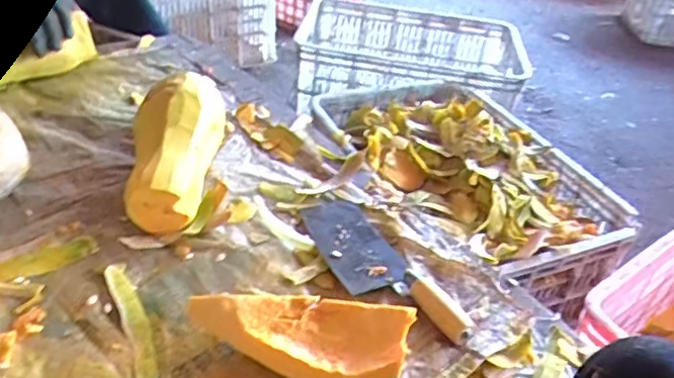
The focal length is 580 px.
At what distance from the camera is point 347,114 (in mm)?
1134

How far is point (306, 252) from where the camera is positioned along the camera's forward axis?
70.9 centimetres

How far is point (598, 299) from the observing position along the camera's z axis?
720 millimetres

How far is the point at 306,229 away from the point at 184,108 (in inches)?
8.88

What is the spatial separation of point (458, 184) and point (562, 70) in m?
1.189

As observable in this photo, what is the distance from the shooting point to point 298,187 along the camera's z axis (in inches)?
32.14

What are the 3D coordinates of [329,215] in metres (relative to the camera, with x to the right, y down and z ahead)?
(-0.010, 0.035, 0.760)

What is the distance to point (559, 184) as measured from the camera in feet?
3.132

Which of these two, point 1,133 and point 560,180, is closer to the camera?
point 1,133

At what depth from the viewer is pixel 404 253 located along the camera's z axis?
2.354ft

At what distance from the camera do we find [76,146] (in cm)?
83.5

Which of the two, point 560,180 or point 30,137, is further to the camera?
point 560,180

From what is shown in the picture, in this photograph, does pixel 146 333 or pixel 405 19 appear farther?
pixel 405 19

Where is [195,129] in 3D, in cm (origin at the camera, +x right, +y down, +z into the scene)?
(-18.3, -7.7, 75.3)

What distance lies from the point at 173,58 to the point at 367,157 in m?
0.434

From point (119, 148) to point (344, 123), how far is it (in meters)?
0.427

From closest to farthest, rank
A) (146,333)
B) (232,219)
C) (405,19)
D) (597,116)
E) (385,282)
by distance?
(146,333)
(385,282)
(232,219)
(405,19)
(597,116)

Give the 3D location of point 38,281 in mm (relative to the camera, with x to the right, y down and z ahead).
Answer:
(-320, 99, 622)

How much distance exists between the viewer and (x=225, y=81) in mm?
1034

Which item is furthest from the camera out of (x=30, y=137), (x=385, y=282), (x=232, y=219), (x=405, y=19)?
(x=405, y=19)

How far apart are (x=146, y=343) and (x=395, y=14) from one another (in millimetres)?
1070

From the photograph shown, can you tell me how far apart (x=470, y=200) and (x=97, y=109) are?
598mm

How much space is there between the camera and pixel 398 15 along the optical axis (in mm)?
1414
